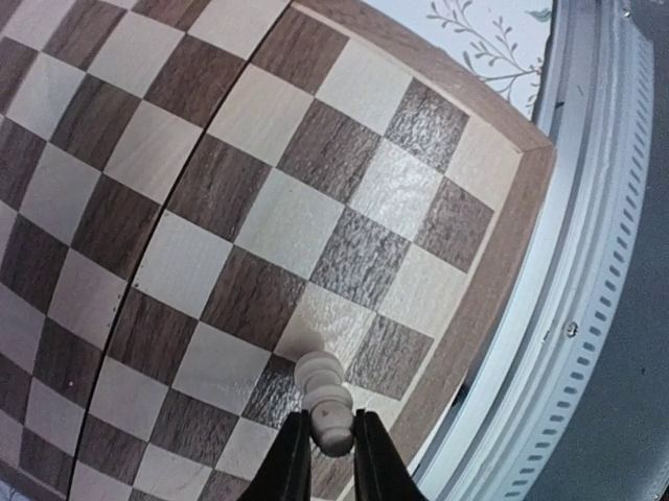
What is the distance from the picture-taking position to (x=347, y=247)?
0.131 metres

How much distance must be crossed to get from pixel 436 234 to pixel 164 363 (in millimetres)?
117

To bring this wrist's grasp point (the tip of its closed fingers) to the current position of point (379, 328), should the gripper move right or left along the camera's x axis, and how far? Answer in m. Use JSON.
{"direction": "right", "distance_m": 0.019}

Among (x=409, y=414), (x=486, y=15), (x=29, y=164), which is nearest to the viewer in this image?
(x=29, y=164)

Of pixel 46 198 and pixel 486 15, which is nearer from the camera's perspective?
pixel 46 198

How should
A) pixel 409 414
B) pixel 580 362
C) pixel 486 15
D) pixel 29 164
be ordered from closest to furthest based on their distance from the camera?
1. pixel 29 164
2. pixel 409 414
3. pixel 486 15
4. pixel 580 362

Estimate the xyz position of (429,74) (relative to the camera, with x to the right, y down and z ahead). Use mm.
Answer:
(41, -71, 133)

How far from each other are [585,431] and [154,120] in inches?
13.43

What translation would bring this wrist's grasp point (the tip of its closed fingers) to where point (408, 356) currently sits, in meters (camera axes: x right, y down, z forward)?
(0.031, -0.006, 0.046)

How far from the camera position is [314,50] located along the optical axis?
4.82 inches

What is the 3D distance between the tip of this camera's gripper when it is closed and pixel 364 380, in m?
0.045

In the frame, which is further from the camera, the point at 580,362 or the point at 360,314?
the point at 580,362

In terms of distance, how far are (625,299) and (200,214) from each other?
28.4cm

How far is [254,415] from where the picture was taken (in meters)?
0.128

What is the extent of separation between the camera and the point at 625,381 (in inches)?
8.39

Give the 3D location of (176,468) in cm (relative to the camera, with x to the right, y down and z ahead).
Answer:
(-6.6, 9.5, 12.2)

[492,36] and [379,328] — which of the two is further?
[492,36]

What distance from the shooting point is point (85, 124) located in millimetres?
107

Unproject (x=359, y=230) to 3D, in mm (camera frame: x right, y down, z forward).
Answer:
(10, -6, 131)

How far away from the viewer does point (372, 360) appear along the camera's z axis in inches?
5.38

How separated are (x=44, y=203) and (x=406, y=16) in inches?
7.35

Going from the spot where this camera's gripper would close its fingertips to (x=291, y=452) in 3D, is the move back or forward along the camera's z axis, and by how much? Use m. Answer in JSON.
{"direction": "back", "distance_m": 0.025}

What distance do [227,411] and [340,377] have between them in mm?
52

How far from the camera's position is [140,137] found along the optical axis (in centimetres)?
11.2

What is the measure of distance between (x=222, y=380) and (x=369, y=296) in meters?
0.065

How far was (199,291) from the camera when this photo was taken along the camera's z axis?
120 mm

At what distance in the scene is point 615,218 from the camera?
193 mm
